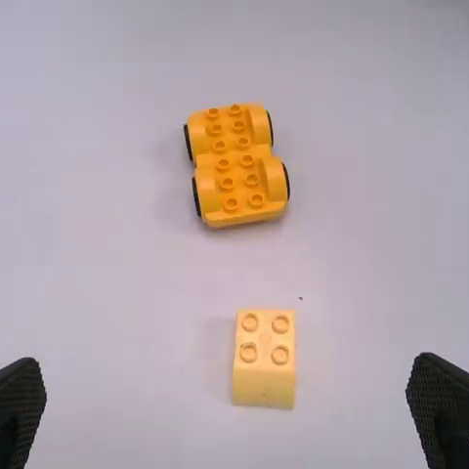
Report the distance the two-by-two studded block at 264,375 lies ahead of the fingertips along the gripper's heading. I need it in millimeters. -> 73 millimeters
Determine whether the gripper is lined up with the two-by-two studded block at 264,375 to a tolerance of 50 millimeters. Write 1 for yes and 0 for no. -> 0
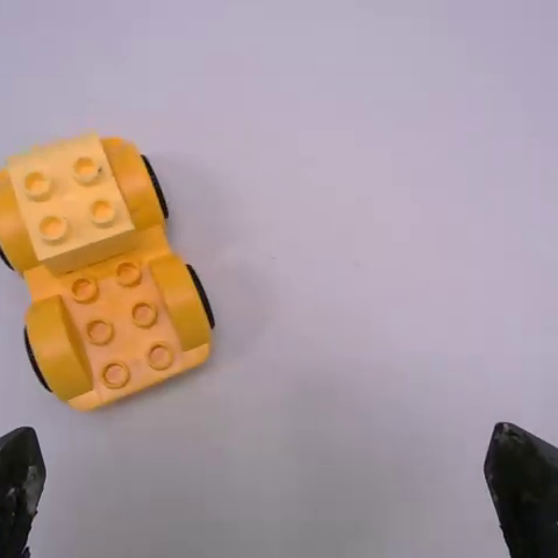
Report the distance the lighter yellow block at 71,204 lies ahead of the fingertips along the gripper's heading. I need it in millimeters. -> 74 millimeters
